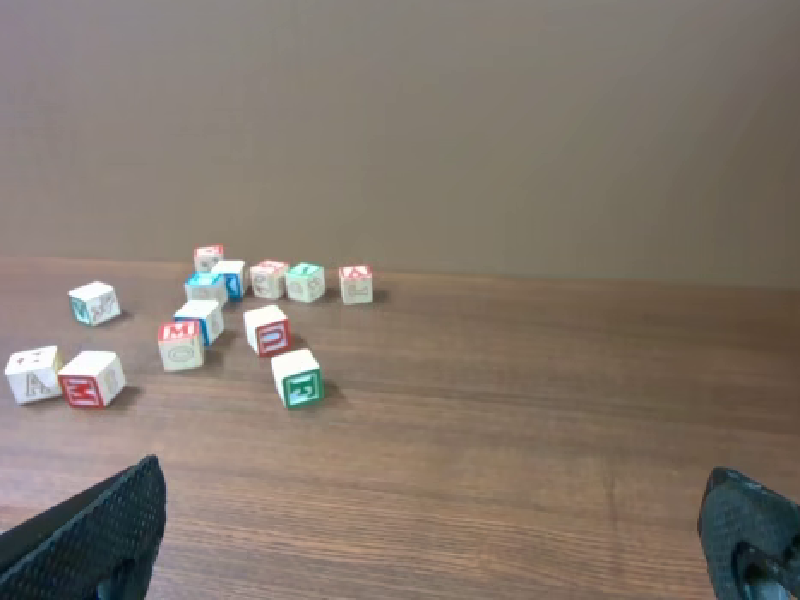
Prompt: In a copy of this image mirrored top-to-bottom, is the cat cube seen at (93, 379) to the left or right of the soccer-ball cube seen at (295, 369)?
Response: Left.

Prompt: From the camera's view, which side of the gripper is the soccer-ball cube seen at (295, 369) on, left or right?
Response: Left.

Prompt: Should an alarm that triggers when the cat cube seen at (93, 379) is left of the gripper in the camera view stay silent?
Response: No.

